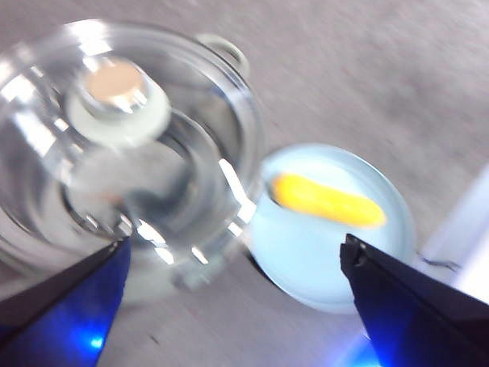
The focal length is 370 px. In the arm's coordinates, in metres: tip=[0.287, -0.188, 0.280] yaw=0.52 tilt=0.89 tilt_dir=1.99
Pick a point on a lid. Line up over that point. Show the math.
Lid: pixel (116, 130)
Spot straight below the gripper: (204, 336)
Error right in the image ≈ -0.076 m
Error up in the image ≈ 0.114 m
Image right, in the arm's axes = (cos(yaw), sin(yaw)) = (cos(0.52), sin(0.52)) = (0.868, 0.497)
Image up, in the arm's axes = (-sin(yaw), cos(yaw)) = (-0.497, 0.868)
Move = error right · image right + error up · image up = -0.076 · (0.868, 0.497) + 0.114 · (-0.497, 0.868) = (-0.123, 0.061) m
New position = tip + move = (0.287, -0.188) + (-0.123, 0.061) = (0.164, -0.127) m
Length of the move = √((-0.123)² + 0.061²) = 0.137 m
Already lined up (within 0.02 m)? 0.137 ≥ 0.02, so no
